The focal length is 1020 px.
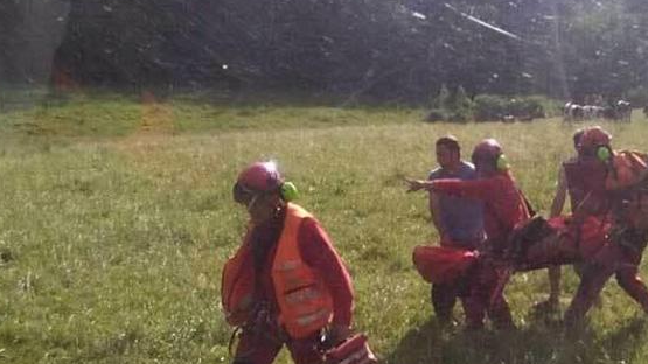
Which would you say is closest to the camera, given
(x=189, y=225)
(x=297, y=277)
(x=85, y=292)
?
(x=297, y=277)

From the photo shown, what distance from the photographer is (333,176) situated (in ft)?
49.8

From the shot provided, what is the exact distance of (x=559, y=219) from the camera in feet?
24.8

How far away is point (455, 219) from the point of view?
775 centimetres

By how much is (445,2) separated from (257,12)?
32.9ft

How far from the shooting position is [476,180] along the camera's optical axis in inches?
282

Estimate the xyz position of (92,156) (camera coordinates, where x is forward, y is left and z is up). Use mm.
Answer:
(20284, 4592, 499)

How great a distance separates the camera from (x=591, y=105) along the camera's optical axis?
101 ft

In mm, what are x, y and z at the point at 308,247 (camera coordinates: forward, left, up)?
(5017, 74, -325)

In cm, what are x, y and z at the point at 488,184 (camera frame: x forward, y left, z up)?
(712, -115, -2)

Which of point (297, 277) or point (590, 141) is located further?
point (590, 141)

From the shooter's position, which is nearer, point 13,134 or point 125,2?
point 13,134

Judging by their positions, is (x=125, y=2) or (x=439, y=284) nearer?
(x=439, y=284)

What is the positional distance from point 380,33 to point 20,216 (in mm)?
41550

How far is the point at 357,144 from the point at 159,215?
978 centimetres

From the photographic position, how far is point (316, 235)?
5.02 meters

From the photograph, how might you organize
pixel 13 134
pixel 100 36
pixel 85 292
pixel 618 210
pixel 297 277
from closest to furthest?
pixel 297 277 → pixel 618 210 → pixel 85 292 → pixel 13 134 → pixel 100 36

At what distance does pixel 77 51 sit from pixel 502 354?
46.1m

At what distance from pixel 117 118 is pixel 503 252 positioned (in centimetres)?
3206

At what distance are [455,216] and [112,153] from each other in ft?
49.5

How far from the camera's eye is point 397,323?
7.50 m

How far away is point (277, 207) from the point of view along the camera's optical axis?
5147 mm

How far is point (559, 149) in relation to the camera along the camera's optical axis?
58.0 ft
